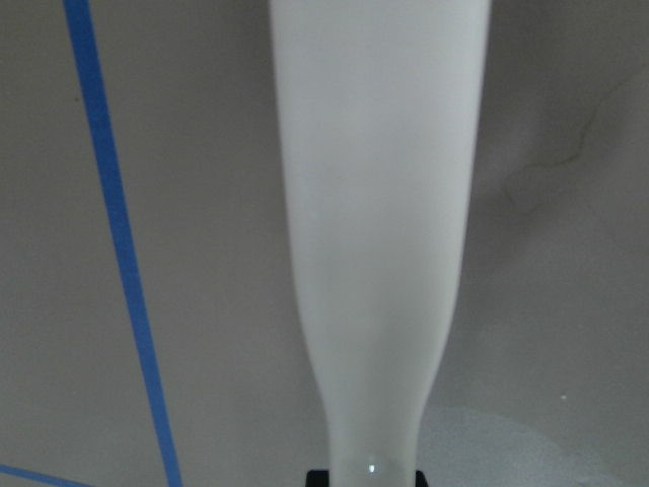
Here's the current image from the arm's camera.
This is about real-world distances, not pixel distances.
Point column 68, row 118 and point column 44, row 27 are 1.3 inches apart.
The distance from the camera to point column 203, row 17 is 6.1 inches.
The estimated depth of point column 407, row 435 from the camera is 6.8 inches.
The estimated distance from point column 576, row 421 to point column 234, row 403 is 6.5 inches.
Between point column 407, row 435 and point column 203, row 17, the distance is 6.4 inches.
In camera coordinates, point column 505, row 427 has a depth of 8.6 inches.
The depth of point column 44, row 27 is 6.6 inches.
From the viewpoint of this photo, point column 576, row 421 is 8.2 inches away.
